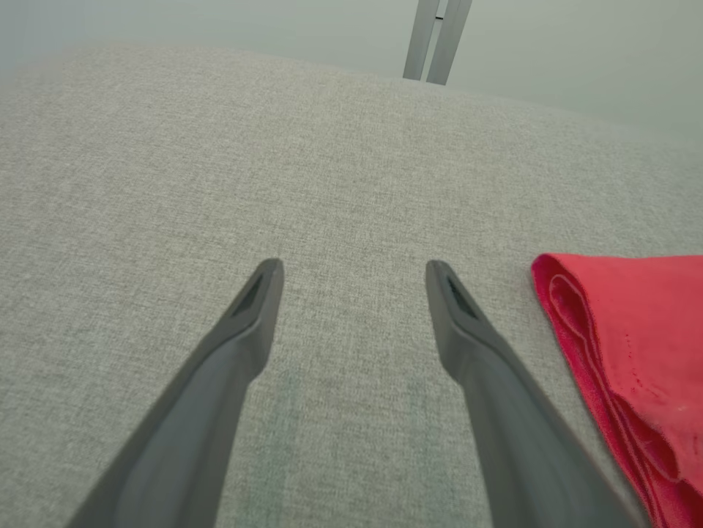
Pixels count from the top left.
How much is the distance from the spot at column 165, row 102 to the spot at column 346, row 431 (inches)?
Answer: ~10.3in.
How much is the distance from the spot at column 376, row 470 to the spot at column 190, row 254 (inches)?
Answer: ~4.9in.
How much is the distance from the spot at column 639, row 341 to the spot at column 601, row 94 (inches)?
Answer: ~25.5in.
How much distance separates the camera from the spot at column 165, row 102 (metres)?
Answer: ~0.259m.
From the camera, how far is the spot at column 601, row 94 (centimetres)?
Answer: ~61.4cm.
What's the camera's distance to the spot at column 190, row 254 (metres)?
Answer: ~0.171m.
